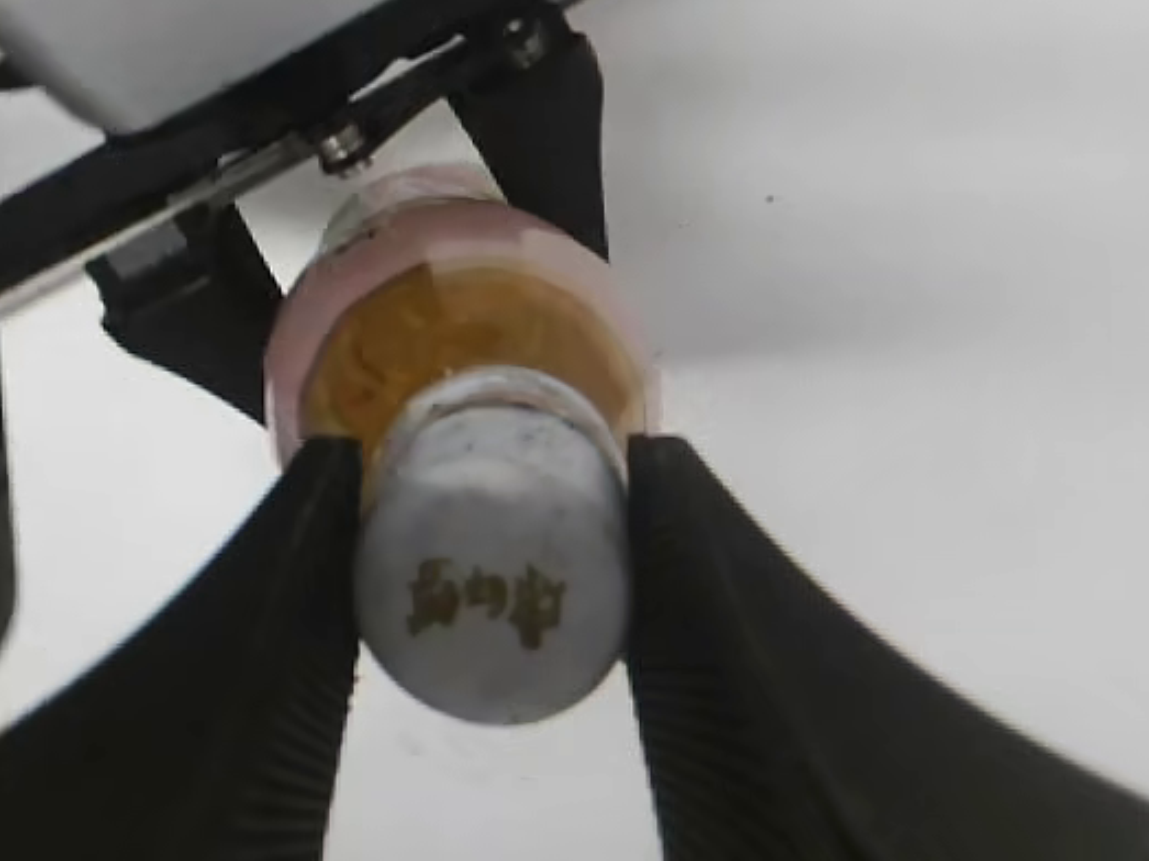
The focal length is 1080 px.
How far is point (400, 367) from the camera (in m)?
0.14
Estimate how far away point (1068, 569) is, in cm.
34.3
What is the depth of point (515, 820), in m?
0.34
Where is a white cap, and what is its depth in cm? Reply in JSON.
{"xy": [491, 558], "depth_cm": 10.1}
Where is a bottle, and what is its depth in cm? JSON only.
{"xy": [451, 334], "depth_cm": 13.6}
